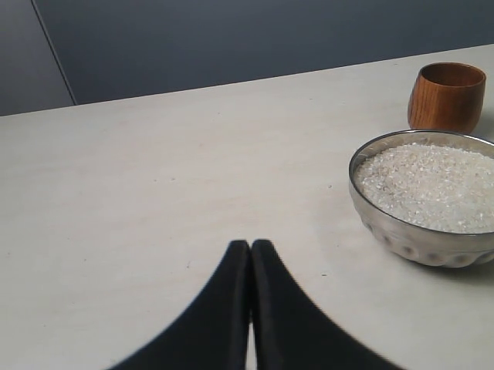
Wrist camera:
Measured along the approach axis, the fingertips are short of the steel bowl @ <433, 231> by 12.5 centimetres.
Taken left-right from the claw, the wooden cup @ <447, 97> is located 21.0 centimetres right.
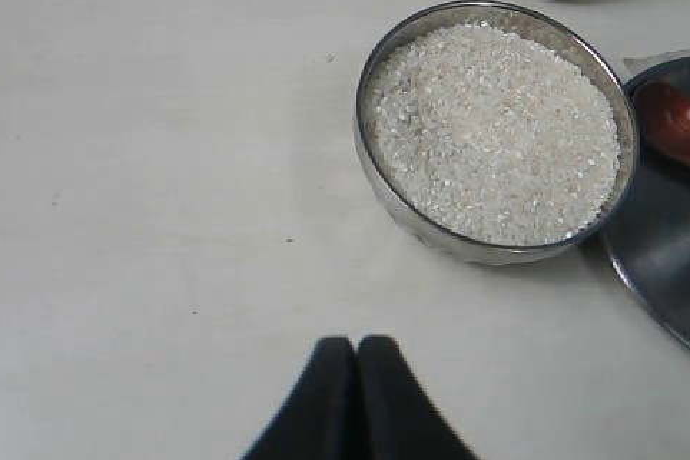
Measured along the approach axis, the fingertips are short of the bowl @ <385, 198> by 20.7 centimetres.
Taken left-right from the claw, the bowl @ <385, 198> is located 1.6 centimetres right.
